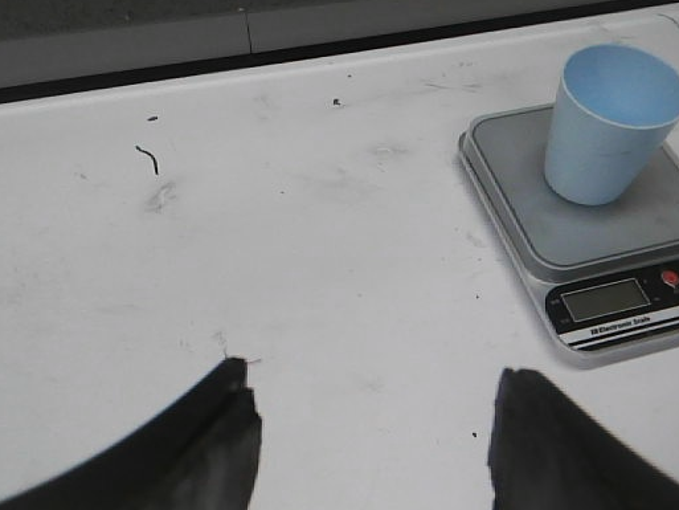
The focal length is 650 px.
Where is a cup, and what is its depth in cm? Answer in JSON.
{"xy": [621, 100], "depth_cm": 42.7}
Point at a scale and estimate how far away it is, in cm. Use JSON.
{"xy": [630, 276], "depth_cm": 42.7}
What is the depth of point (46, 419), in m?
0.371
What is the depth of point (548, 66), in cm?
59.0
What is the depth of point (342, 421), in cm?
38.1
